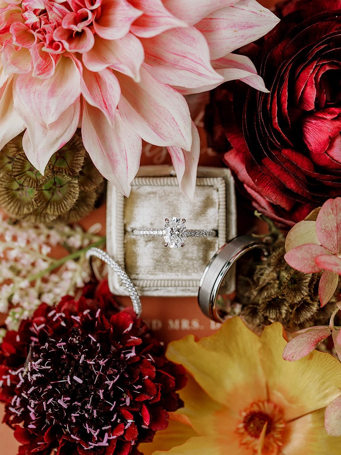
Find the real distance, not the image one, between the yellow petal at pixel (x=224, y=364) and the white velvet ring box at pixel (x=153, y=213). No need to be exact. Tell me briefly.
Estimated: 62 millimetres.
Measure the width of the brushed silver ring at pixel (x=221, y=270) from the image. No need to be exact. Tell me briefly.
7 millimetres
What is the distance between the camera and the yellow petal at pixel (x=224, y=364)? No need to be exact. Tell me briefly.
That's 243 millimetres.
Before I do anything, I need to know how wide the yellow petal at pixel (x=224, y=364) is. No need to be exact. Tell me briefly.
About 36 millimetres across.
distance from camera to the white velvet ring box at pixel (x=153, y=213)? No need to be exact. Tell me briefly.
Estimated at 251 millimetres.
